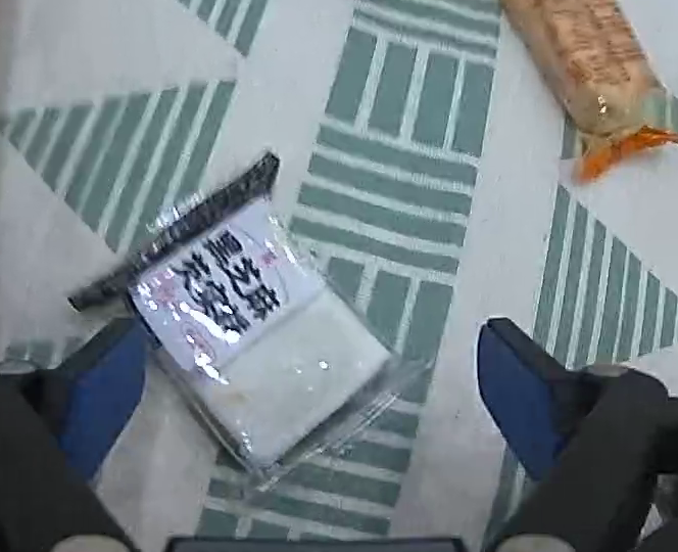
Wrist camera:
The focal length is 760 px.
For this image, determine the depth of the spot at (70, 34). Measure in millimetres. That's 232 mm.
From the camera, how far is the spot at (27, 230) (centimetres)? 21.4 cm or so.
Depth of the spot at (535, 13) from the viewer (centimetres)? The spot at (535, 13) sits about 25.6 cm away.
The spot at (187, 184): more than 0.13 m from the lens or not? yes
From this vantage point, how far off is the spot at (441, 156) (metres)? I'd say 0.250 m.
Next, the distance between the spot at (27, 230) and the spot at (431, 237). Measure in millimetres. I get 125 mm.
